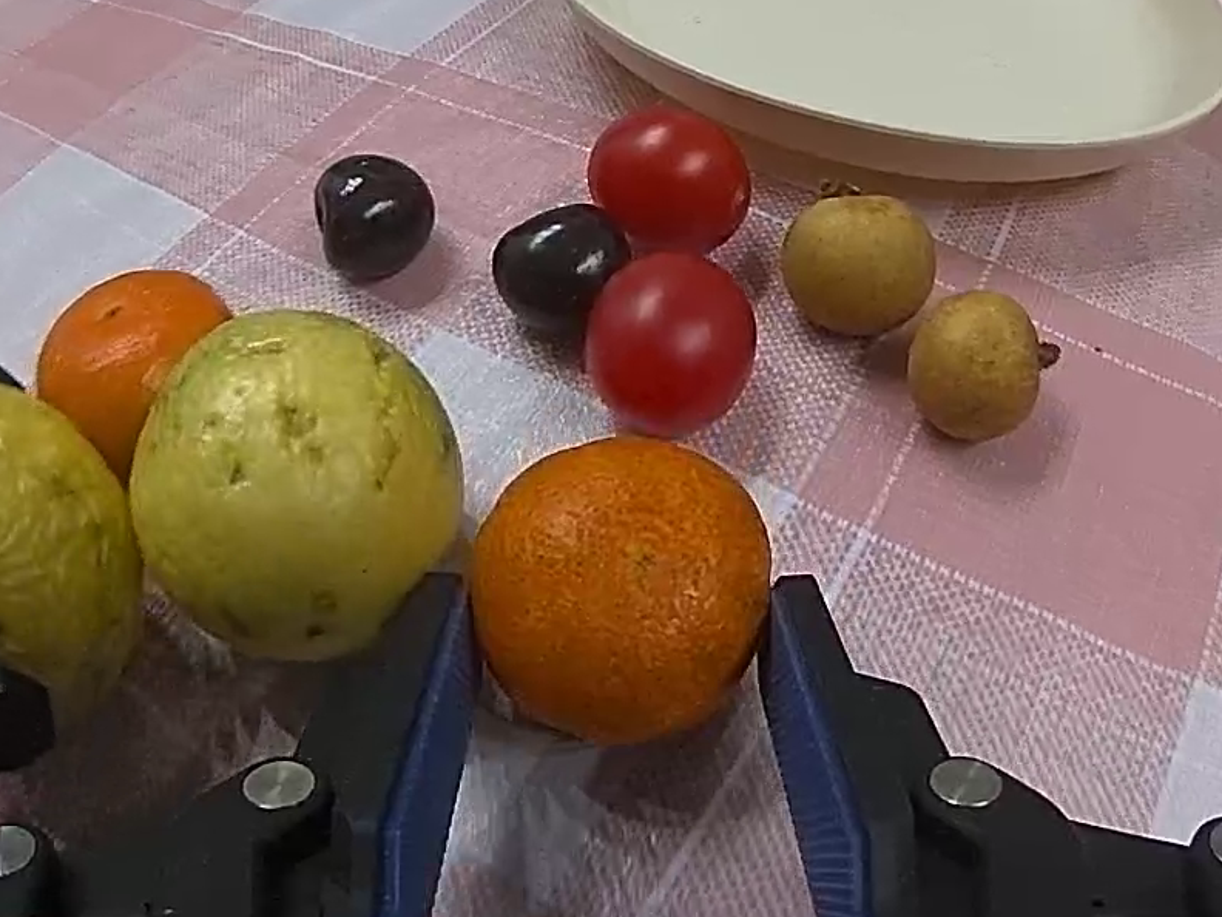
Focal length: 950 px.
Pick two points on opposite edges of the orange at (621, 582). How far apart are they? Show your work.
True span ~ 3.8 cm
Edge pixels: (599, 440), (647, 742)
Apparent span = sqrt((647 - 599)**2 + (742 - 440)**2) = 306 px
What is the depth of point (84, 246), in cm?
19.9
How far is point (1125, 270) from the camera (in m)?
0.180
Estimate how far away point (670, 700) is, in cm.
10.7
